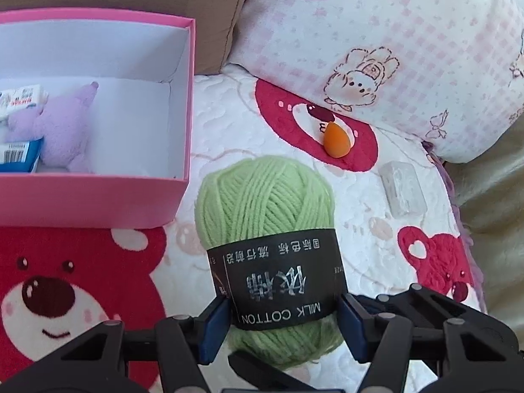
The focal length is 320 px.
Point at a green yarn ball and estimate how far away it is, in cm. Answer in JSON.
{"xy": [270, 195], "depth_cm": 13.9}
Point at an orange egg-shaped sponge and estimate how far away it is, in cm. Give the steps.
Location: (336, 141)
Endpoints: (325, 131), (347, 153)
Span in pixels = sqrt((347 - 325)^2 + (153 - 131)^2) = 31 px
Actual span: about 4.6 cm
Distance = focal length * actual span / span in pixels = 320 * 4.6 / 31 = 47.5 cm
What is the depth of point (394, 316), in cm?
10.3
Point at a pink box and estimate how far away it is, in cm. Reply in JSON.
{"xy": [137, 54], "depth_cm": 30.3}
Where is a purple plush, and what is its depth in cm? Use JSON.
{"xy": [61, 120], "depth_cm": 24.7}
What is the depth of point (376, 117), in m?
0.518
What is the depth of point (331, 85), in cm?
44.9
